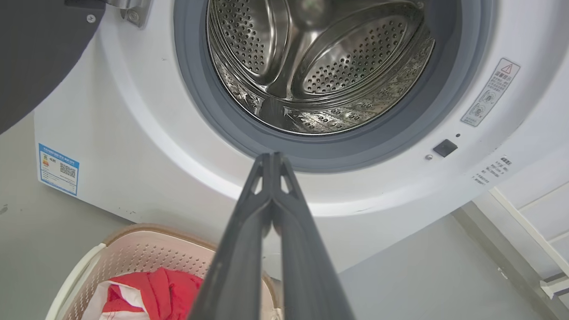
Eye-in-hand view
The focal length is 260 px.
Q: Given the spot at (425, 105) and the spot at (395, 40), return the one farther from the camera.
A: The spot at (395, 40) lies farther out.
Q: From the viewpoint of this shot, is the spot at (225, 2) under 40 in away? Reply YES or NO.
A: YES
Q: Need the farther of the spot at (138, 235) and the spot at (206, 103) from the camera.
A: The spot at (138, 235) is deeper.
